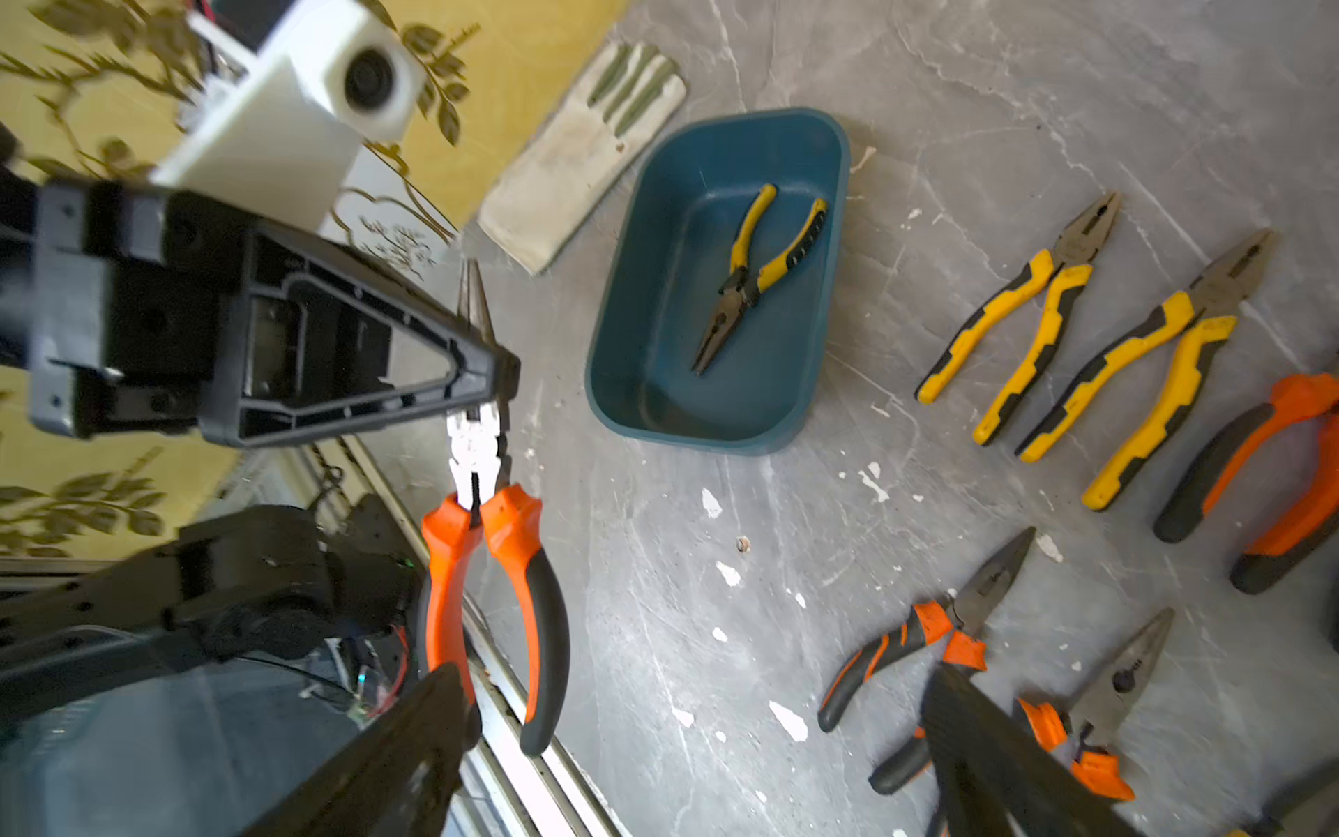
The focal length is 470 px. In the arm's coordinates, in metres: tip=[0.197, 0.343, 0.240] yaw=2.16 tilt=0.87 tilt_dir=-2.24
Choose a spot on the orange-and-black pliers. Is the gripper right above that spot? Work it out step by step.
Orange-and-black pliers: at (495, 513)
Spot straight below the gripper: (809, 633)
Offset right in the picture ≈ -0.067 m
Offset up in the picture ≈ 0.039 m
Picture right, in the arm's axes = (cos(yaw), sin(yaw)) = (cos(2.16), sin(2.16)) = (-0.556, 0.831)
Picture up, in the arm's axes = (-sin(yaw), cos(yaw)) = (-0.831, -0.556)
Move = offset right · picture right + offset up · picture up = -0.067 · (-0.556, 0.831) + 0.039 · (-0.831, -0.556) = (0.005, -0.077) m
Target = tip + move = (0.197, 0.343) + (0.005, -0.077) = (0.202, 0.266) m
Distance to move = √(0.005² + (-0.077)²) = 0.077 m
Lined up (within 0.02 m)? 0.077 ≥ 0.02, so no
